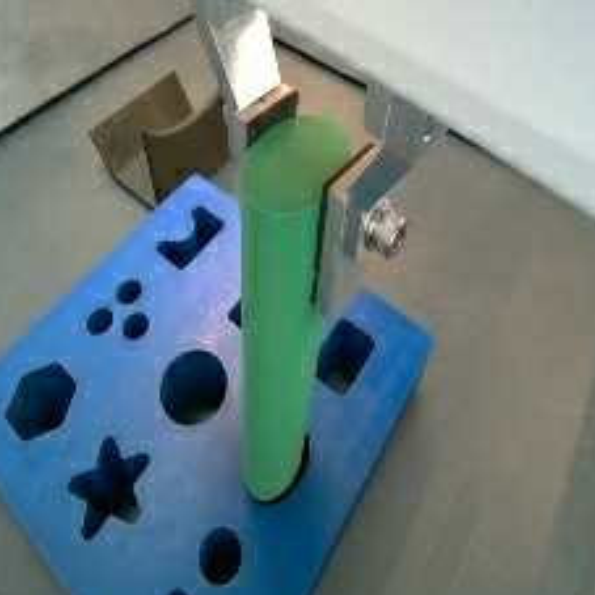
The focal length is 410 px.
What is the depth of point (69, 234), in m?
0.402
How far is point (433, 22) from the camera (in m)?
0.068
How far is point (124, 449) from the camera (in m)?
0.244
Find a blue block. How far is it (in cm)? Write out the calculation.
Position in the image: (111, 431)
Edges: (29, 333), (337, 542)
Size in the image = √((337 − 29)² + (542 − 333)²) = 372 px
Physical size ≈ 23.0 cm
Distance from the camera = focal length × physical size ÷ size in the image = 410 × 23.0 ÷ 372 = 25.3 cm
